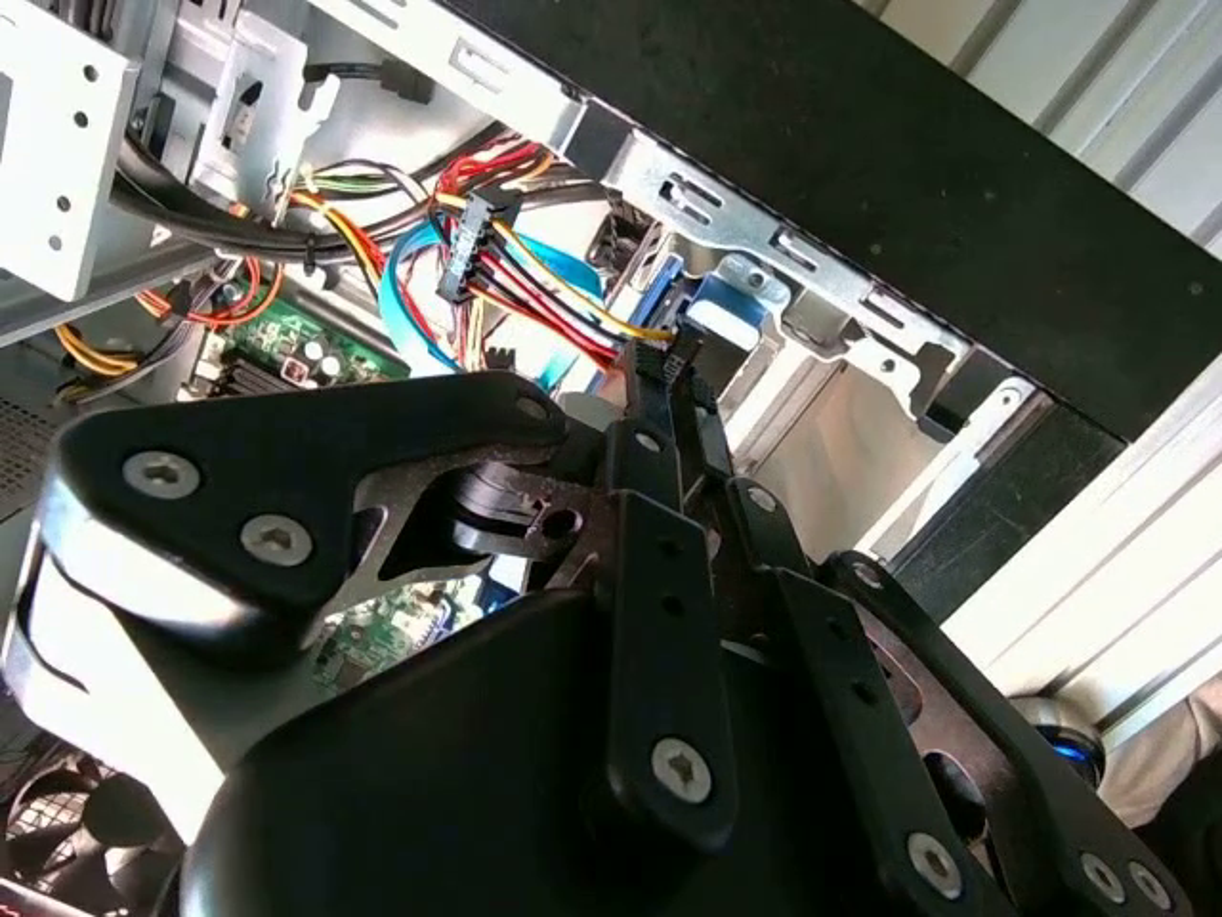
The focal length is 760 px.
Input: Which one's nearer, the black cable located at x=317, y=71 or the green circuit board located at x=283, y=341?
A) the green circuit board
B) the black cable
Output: B)
